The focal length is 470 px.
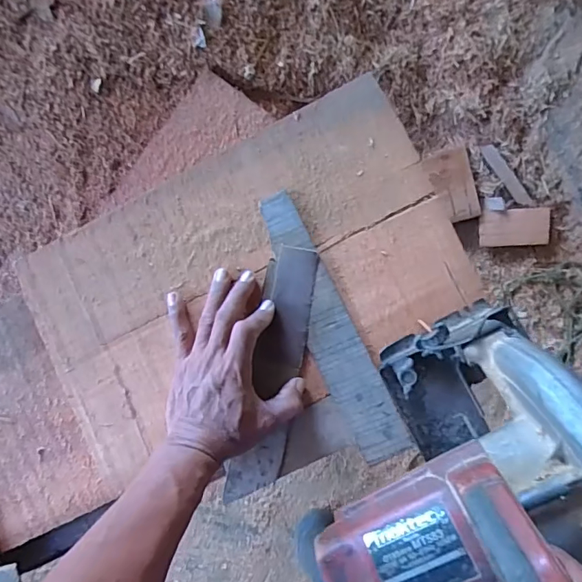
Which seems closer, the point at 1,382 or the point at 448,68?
the point at 1,382

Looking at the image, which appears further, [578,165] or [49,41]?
[578,165]

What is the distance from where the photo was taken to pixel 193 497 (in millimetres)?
367

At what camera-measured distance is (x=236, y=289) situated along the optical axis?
0.43 meters

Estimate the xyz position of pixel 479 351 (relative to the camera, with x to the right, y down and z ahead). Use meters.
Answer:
(0.153, 0.049, 0.383)

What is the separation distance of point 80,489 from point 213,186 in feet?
1.13

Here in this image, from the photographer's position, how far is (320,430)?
1.453ft

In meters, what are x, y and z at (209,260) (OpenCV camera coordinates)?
(-0.079, -0.030, 0.460)

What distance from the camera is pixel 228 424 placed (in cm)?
40.0

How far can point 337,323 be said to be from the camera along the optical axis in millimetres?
439

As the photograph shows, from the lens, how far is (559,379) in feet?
0.99

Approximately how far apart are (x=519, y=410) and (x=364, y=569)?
15.8cm

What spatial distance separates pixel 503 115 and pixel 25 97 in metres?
0.85

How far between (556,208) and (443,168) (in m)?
0.23

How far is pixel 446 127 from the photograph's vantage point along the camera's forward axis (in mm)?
907

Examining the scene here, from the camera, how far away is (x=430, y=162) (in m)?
0.90

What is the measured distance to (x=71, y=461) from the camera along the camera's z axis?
0.49 meters

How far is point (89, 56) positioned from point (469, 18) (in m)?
0.69

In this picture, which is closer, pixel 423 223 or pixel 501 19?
pixel 423 223

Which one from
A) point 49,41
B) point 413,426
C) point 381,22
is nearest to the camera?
point 413,426

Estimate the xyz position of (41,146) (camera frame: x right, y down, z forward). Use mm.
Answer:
(-449, -261, 851)

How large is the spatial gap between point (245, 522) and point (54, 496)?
572 millimetres

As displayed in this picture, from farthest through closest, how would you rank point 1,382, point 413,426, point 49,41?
point 49,41 > point 1,382 > point 413,426
